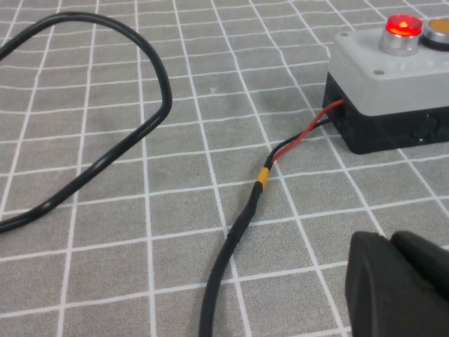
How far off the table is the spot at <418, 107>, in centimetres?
3.7 cm.
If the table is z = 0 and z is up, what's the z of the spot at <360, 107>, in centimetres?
3.8 cm.
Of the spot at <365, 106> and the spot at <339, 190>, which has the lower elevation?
The spot at <339, 190>.
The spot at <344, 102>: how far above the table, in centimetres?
2.8 cm.
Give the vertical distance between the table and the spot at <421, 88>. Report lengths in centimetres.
5.3 cm.
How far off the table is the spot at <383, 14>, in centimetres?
0.0 cm.
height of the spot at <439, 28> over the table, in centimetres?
7.9 cm.
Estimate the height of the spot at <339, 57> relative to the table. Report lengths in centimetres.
5.6 cm.
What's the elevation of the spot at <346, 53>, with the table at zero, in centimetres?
6.3 cm.
